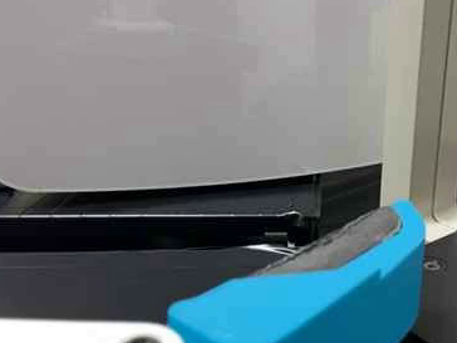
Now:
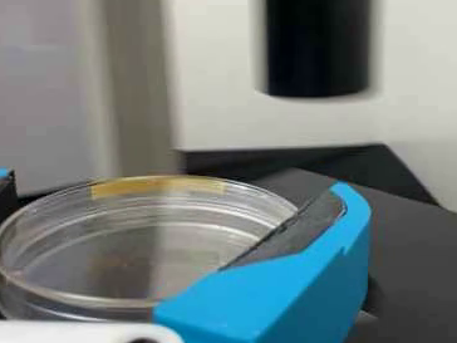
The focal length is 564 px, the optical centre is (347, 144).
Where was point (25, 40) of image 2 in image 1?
[318, 40]
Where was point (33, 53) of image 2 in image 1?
[323, 52]
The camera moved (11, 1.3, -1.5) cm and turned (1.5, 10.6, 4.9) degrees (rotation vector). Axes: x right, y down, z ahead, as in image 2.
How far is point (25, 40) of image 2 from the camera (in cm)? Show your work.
Match in image 1: (318, 40)
Lens distortion: small
Corrected for the turn = (318, 40) rotated by (-1.5, -10.6, -4.9) degrees = (203, 60)
Disparity in x = 203 − 25 = 178 px
Pixels from centre = 203 − 347 = -144 px
Depth = (focal length × move right − pixels from centre × move ahead) / disparity = (564 × 11 − (-144) × (-1.5)) / 178 = (6204 − 216) / 178 = 5988 / 178 = 33.6 cm
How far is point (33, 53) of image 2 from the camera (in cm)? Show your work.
Match in image 1: (323, 52)
Lens distortion: small
Corrected for the turn = (323, 52) rotated by (-1.5, -10.6, -4.9) degrees = (209, 72)
Disparity in x = 209 − 33 = 176 px
Pixels from centre = 209 − 347 = -138 px
Depth = (focal length × move right − pixels from centre × move ahead) / disparity = (564 × 11 − (-138) × (-1.5)) / 176 = (6204 − 207) / 176 = 5997 / 176 = 34.1 cm
